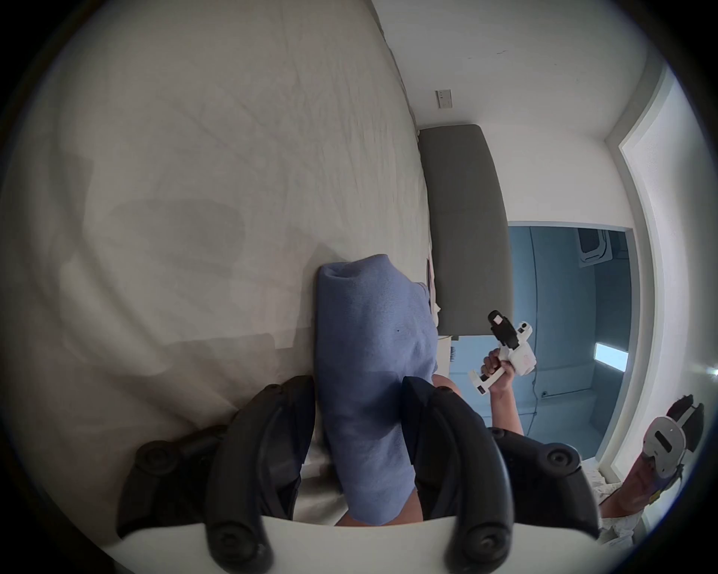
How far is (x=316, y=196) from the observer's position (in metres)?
0.109

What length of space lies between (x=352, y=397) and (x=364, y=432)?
2.3cm

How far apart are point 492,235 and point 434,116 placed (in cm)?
96.9

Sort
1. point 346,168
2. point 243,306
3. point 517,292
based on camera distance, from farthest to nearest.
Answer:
point 517,292
point 346,168
point 243,306

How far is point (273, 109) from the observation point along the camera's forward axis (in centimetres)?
7.0

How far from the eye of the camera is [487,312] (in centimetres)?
105.4

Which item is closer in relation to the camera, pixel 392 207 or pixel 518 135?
pixel 392 207

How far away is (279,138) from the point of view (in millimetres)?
76

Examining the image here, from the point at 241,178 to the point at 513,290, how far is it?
1.335 metres

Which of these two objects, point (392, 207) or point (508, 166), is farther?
point (508, 166)

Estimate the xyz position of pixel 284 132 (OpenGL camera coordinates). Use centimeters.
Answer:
(-3.5, 7.4, -7.9)

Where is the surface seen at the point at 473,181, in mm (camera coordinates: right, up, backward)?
(723, 676, -1110)

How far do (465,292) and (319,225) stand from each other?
117.9 cm

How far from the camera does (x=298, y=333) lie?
105 millimetres

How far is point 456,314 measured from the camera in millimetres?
1124

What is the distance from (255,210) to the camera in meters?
0.070

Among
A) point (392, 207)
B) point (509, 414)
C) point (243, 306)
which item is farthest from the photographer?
point (509, 414)

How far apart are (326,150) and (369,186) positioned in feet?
0.280

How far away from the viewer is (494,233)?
1054mm

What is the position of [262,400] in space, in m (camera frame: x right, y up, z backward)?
(-0.037, -0.043, -0.068)

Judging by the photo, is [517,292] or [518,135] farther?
[517,292]

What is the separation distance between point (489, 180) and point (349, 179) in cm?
137.4

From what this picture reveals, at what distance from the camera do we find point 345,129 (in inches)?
5.59
